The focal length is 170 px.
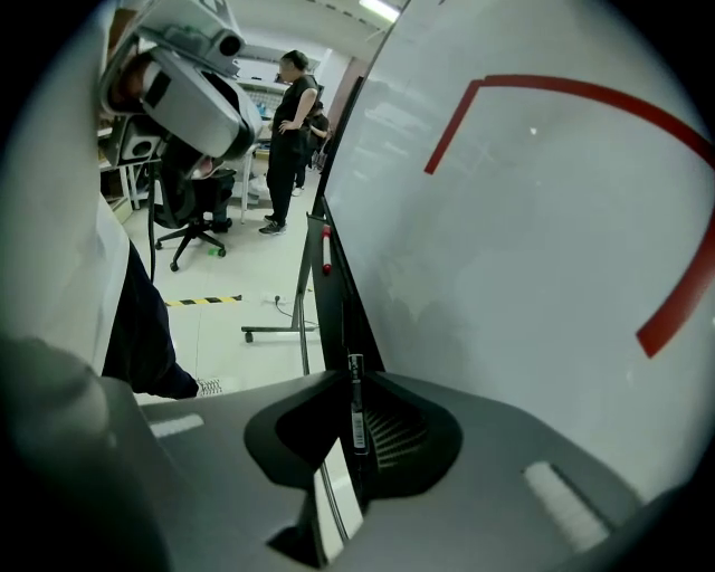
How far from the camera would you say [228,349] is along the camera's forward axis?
0.71 metres

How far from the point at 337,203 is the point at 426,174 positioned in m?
0.21

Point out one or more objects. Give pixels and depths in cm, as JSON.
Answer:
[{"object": "whiteboard marker", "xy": [355, 408], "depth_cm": 10.1}]

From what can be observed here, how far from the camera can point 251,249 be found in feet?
3.98

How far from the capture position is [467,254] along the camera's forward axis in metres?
0.08

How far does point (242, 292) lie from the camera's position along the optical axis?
0.95 meters

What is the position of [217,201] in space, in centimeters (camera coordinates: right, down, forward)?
(-105.2, -63.5, 95.7)

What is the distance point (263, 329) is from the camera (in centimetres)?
79.3

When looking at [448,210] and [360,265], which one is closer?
[448,210]

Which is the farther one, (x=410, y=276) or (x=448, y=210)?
(x=410, y=276)

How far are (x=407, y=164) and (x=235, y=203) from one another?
7.208 feet

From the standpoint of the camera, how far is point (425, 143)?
101 mm

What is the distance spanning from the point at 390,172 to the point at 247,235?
1578 mm

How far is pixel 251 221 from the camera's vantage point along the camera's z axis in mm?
1441

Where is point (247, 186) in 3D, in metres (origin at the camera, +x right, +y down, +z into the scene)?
(-1.092, -0.991, 1.334)

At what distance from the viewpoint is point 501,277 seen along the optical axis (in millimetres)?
61

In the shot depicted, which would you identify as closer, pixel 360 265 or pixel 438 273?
pixel 438 273

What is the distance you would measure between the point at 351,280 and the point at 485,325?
0.517 feet
